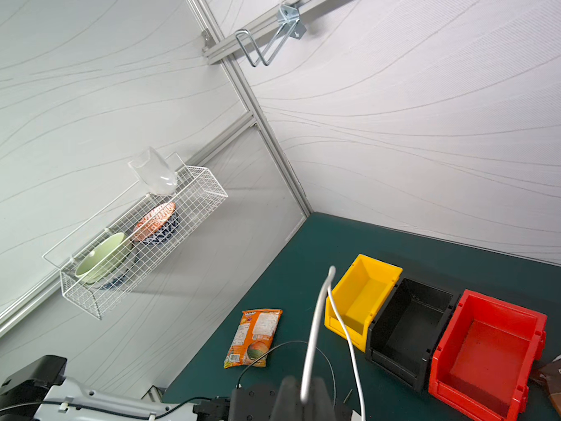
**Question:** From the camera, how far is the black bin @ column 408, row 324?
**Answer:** 61.3 centimeters.

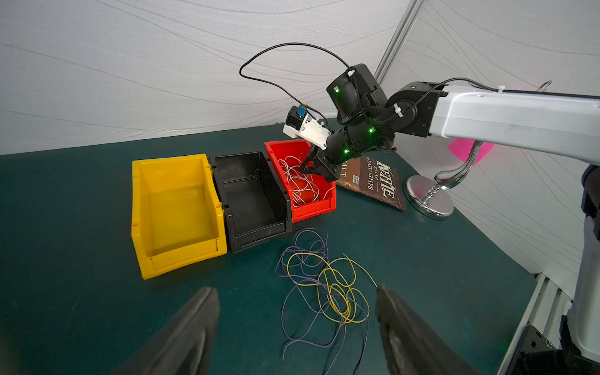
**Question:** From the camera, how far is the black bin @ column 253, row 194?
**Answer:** 47.6 centimeters.

